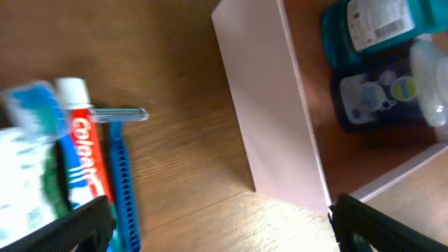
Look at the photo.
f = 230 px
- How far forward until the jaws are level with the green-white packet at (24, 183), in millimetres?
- 36 mm forward.
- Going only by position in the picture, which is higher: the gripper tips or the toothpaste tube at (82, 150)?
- The toothpaste tube at (82, 150) is higher in the picture.
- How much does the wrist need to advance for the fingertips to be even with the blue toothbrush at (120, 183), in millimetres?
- 65 mm or so.
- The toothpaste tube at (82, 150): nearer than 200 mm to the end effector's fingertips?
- yes
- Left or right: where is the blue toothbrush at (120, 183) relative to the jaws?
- Left.
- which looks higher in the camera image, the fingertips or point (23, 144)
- In the camera image, point (23, 144) appears higher than the fingertips.
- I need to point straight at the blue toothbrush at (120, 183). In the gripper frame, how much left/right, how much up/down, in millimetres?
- Shift 78 mm left and 42 mm down.
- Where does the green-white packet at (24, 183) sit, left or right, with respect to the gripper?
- For the green-white packet at (24, 183), it's left.
